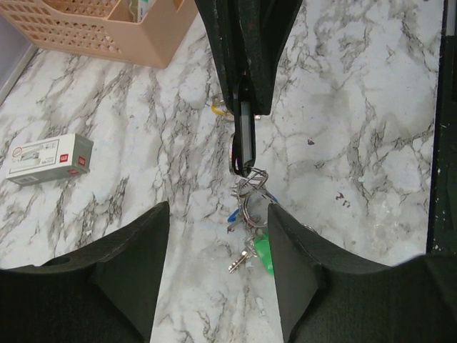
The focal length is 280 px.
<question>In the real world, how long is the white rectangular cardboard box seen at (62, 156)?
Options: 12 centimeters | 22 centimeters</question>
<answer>12 centimeters</answer>
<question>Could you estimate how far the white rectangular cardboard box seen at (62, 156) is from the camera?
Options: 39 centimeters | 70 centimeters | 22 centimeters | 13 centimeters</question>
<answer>39 centimeters</answer>
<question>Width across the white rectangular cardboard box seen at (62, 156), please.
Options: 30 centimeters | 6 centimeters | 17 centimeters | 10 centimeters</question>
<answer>6 centimeters</answer>
